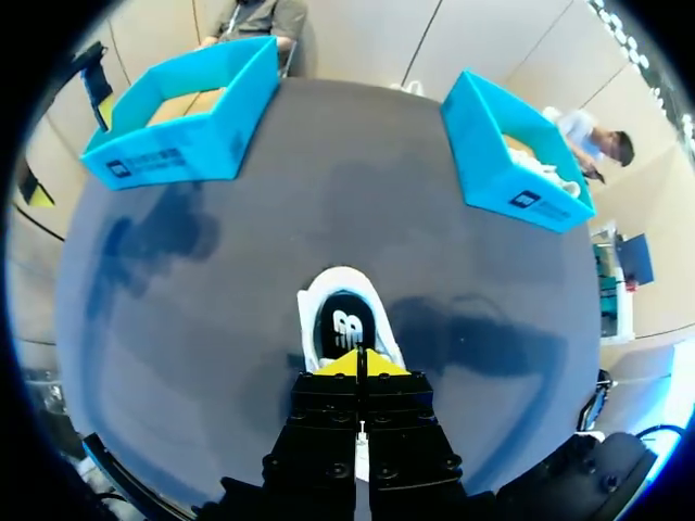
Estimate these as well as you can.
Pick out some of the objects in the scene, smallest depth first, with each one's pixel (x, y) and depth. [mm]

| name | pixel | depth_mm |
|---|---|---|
| white shoe | [341, 310] | 220 |
| blue box | [476, 113] | 320 |

